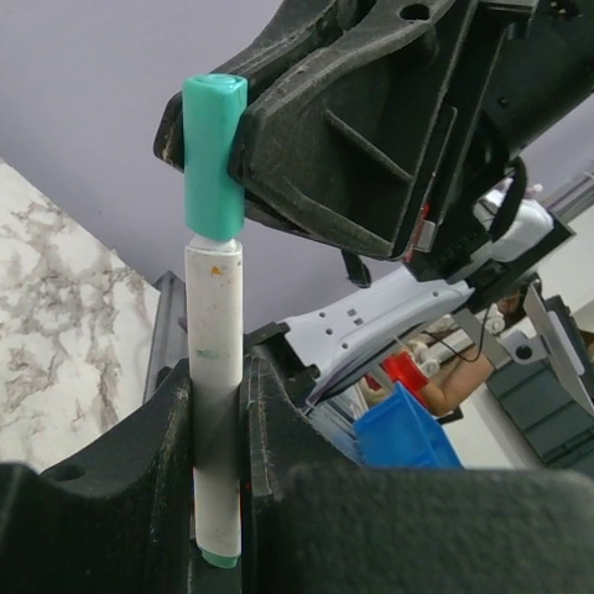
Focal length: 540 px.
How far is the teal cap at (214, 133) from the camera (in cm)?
10.1
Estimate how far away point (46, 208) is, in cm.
61.9
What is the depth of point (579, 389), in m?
0.623
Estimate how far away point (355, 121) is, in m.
0.146
